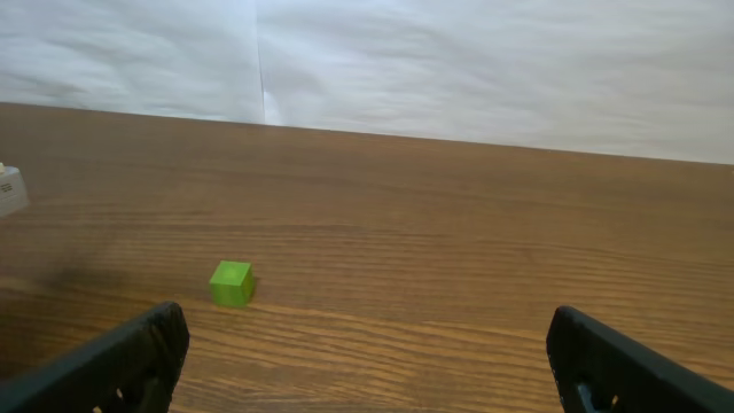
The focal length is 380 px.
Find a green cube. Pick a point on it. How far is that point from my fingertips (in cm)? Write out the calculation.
Where the fingertips would meet: at (366, 326), depth ≈ 9.9 cm
Green cube: at (231, 282), depth ≈ 30.8 cm
Forward = object depth - fingertip depth = 30.8 - 9.9 = 20.9 cm
Right of the fingertips ≈ -11.0 cm
Down from the fingertips ≈ 2.9 cm
Straight-line distance = √(forward² + right² + down²) = √(20.9² + (-11.0)² + 2.9²) = 23.8 cm
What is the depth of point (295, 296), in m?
0.328
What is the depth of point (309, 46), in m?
0.565
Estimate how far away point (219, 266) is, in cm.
32.3
